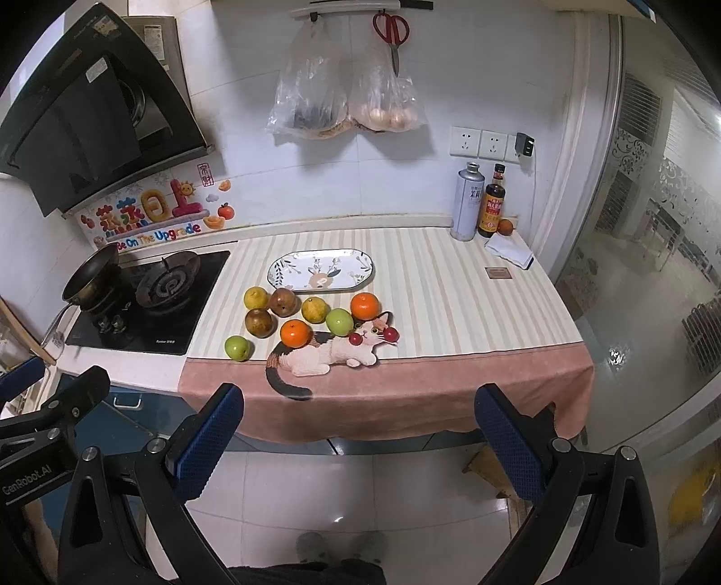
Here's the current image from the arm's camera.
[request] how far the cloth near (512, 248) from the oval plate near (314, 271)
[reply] About 60.6 centimeters.
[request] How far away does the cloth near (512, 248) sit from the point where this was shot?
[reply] About 76.4 centimeters.
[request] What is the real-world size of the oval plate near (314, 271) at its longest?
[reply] About 28.5 centimeters.
